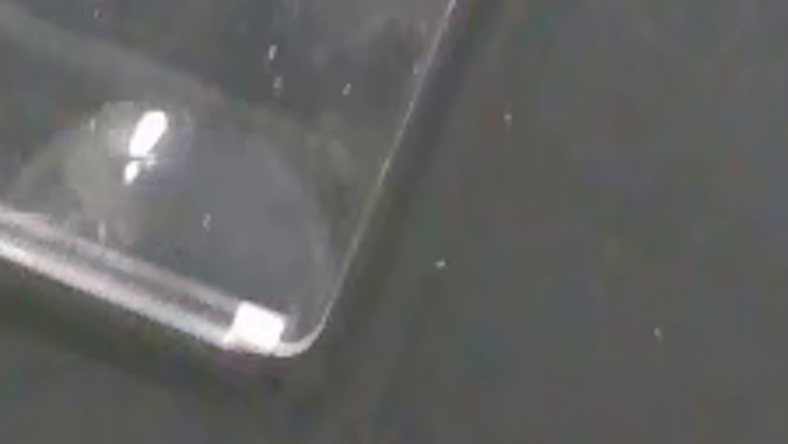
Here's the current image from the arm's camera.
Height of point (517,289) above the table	0 mm
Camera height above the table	305 mm
